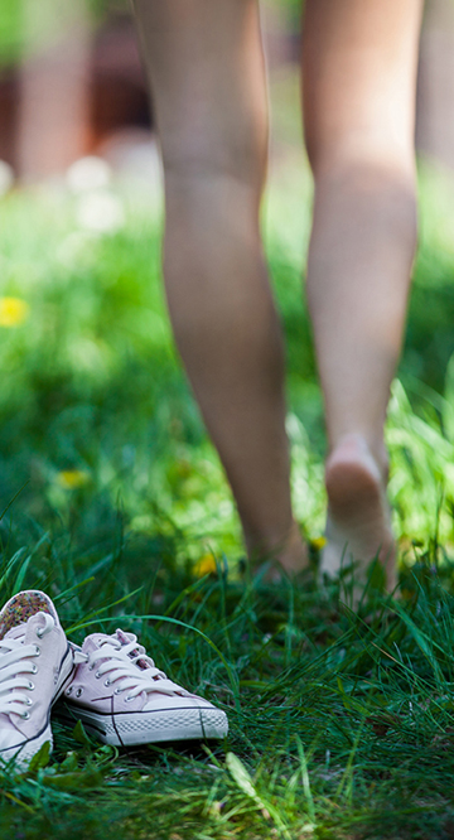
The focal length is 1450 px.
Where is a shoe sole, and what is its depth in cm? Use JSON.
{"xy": [150, 724], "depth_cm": 166.5}
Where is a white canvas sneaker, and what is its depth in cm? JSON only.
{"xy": [134, 696], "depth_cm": 169.1}
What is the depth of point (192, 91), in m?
2.176
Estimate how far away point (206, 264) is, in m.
2.221
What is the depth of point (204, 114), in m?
2.178
